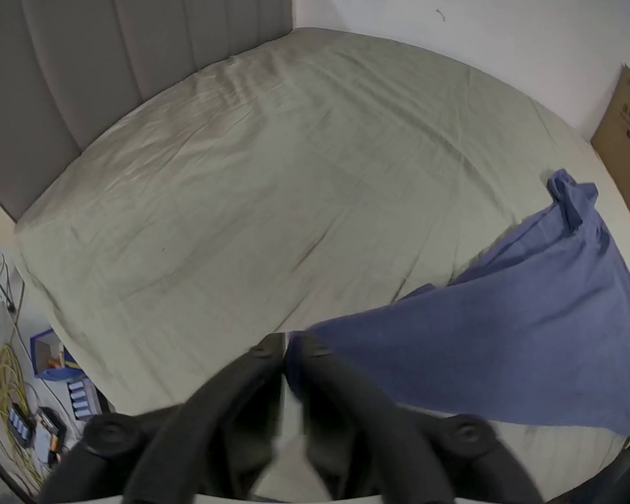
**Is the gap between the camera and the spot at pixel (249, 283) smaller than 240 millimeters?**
Yes.

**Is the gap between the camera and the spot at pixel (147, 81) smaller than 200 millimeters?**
No.

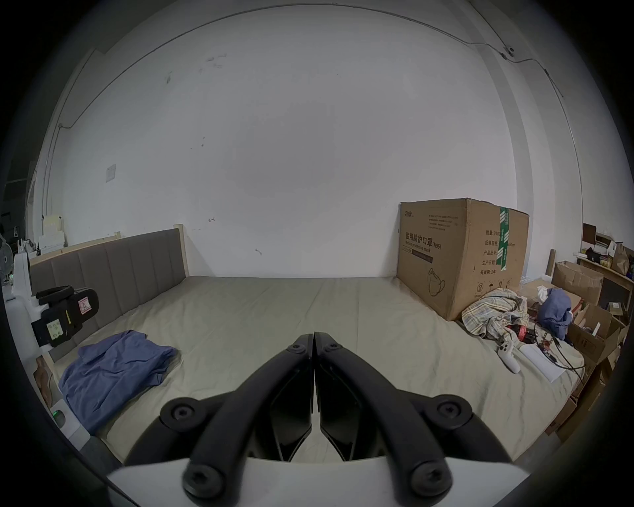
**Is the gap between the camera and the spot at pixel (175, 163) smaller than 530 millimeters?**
No.

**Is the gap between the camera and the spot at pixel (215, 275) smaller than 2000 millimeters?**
Yes.

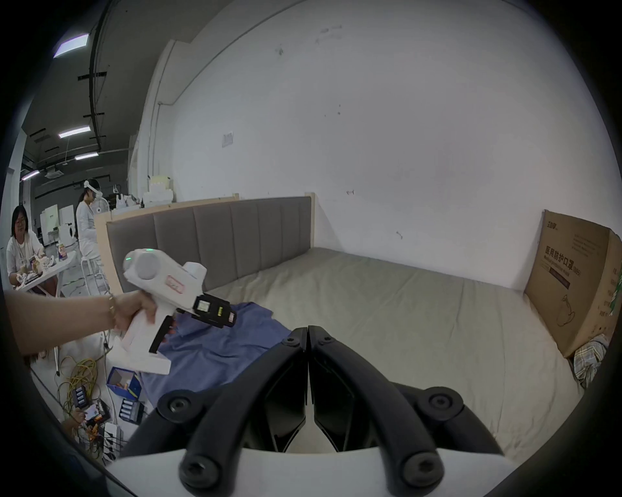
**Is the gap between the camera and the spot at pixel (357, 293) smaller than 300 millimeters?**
No.

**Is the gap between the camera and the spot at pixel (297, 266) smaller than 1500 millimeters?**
Yes.

